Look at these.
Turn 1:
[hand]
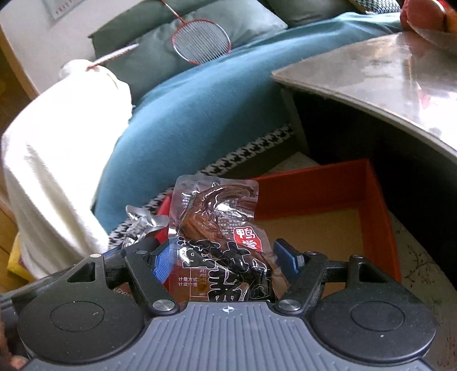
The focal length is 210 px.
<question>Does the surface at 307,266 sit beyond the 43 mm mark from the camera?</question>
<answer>yes</answer>
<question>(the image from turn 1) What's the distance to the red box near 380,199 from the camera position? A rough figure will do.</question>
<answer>The red box near 380,199 has a depth from the camera of 138 mm.</answer>
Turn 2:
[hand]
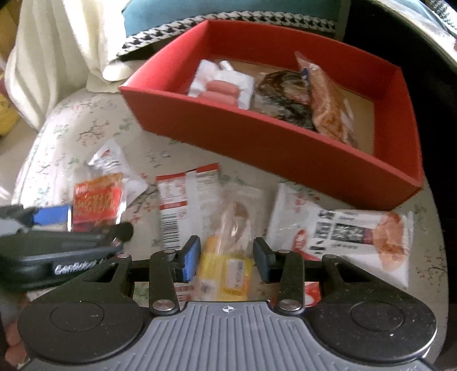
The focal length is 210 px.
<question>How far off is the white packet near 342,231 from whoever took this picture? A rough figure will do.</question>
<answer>In camera coordinates, the white packet near 342,231 has a depth of 141 mm.</answer>
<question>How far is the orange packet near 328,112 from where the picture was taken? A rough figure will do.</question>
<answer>From the viewpoint of this photo, the orange packet near 328,112 is 154 mm away.</answer>
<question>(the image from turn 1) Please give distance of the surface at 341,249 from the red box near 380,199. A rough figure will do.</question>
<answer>The real-world distance between the surface at 341,249 and the red box near 380,199 is approximately 71 mm.</answer>
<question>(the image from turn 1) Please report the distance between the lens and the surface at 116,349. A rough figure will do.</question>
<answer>Measured from the camera, the surface at 116,349 is 35 mm away.</answer>
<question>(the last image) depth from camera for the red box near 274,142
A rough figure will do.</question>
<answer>The z-distance from the camera to the red box near 274,142 is 147 mm.</answer>
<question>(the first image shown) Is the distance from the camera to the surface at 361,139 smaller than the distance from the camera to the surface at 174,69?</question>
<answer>yes</answer>
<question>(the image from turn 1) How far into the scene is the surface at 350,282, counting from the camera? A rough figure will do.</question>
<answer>Looking through the camera, the surface at 350,282 is about 64 mm away.</answer>
